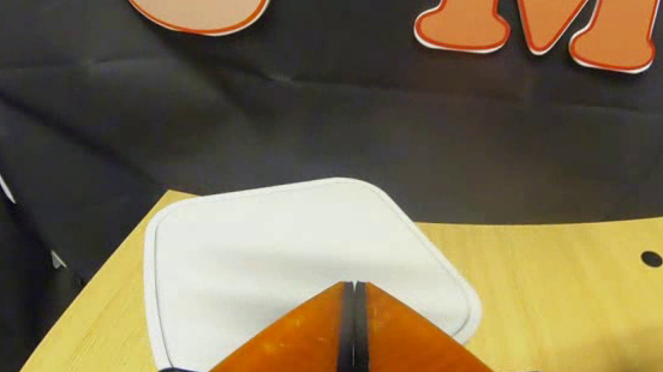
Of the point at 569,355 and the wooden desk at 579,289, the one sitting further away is the wooden desk at 579,289.
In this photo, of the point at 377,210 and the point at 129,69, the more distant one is the point at 129,69.
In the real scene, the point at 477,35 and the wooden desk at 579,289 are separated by 531 millimeters, point to point.
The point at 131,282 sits 573 millimeters from the camera.
